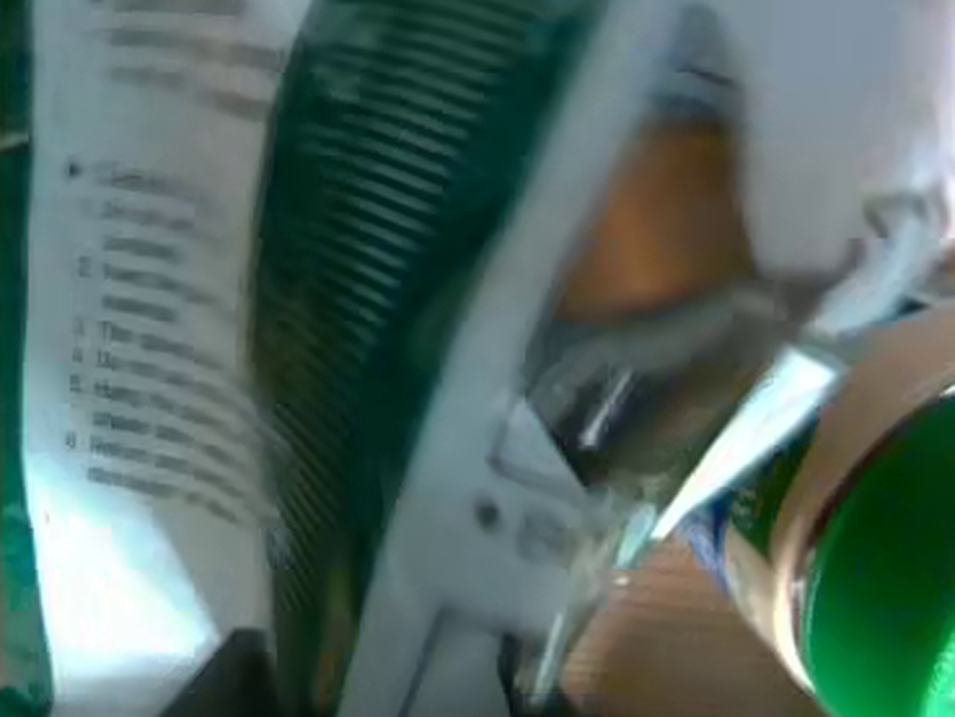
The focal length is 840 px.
Measured from the fingertips, the green-lidded jar at column 948, row 552 is 7.0 cm away.
